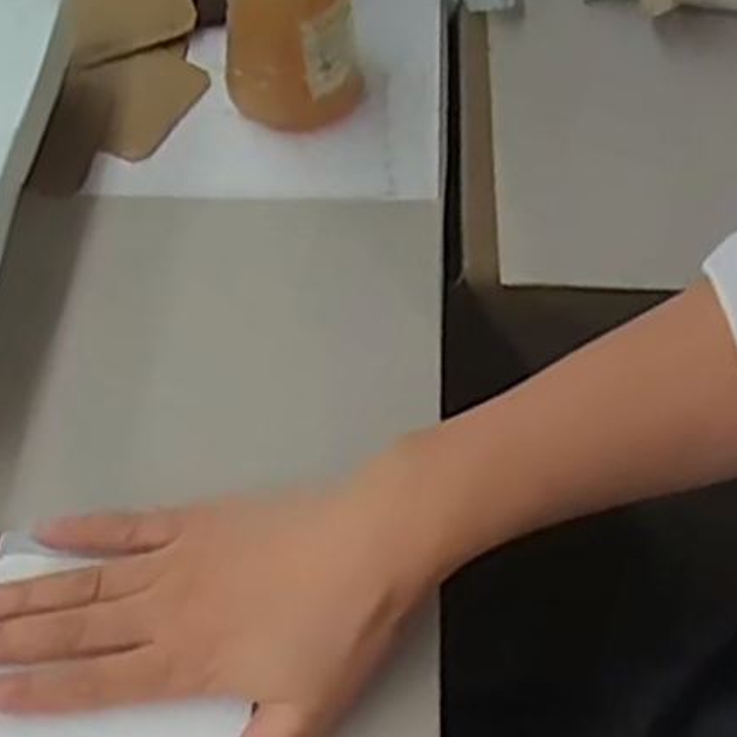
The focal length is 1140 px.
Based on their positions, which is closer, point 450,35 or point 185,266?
point 185,266

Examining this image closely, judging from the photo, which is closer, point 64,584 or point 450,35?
point 64,584

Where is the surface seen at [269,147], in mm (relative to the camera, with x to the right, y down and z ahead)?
(-48, -106, 554)

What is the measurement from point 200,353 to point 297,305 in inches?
1.92

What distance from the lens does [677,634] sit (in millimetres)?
530

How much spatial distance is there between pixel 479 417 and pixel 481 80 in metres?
0.27

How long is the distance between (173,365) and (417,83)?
8.11 inches

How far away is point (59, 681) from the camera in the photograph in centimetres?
41.1

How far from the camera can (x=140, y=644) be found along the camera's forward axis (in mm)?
415

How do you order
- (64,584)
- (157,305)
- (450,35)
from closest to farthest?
(64,584) → (157,305) → (450,35)

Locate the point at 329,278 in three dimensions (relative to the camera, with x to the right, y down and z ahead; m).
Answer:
(-0.018, -0.040, 0.514)

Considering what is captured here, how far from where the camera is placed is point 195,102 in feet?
1.92

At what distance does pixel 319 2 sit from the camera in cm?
52.0

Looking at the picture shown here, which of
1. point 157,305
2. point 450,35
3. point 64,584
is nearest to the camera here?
point 64,584

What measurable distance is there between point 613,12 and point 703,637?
338mm

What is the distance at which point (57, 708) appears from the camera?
0.41 m

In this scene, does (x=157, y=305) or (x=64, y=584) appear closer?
(x=64, y=584)

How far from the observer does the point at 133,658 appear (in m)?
0.41

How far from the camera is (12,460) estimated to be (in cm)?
47.0

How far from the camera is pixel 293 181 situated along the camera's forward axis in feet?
1.77

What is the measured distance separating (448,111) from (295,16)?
0.11 meters

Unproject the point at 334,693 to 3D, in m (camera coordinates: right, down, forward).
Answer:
(-0.012, 0.114, 0.393)

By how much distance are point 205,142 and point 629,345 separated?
24.8 centimetres
